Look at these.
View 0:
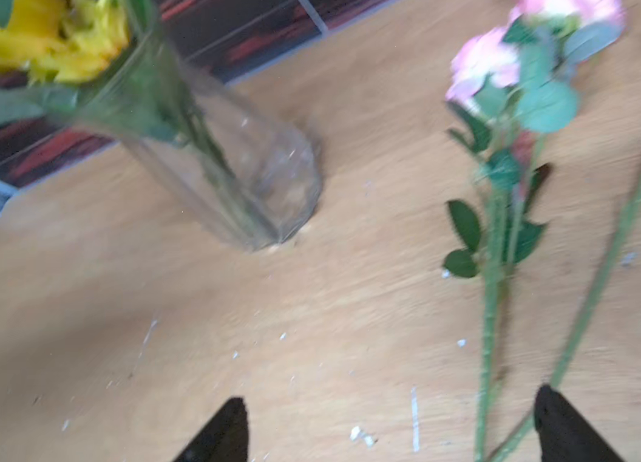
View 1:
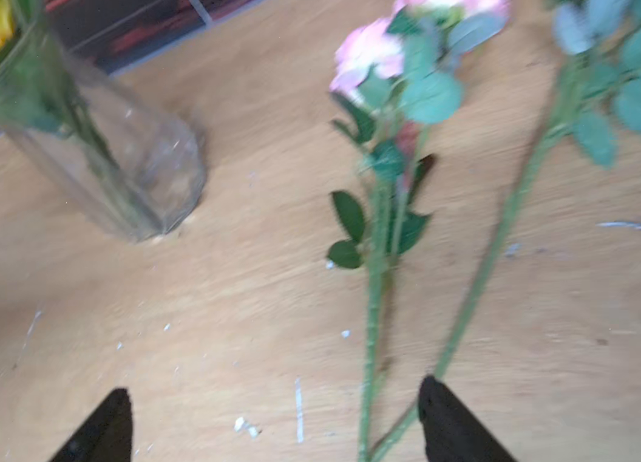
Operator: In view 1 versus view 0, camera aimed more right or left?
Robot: Right
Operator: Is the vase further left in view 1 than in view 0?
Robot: Yes
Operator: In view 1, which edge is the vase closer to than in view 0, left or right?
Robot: Left
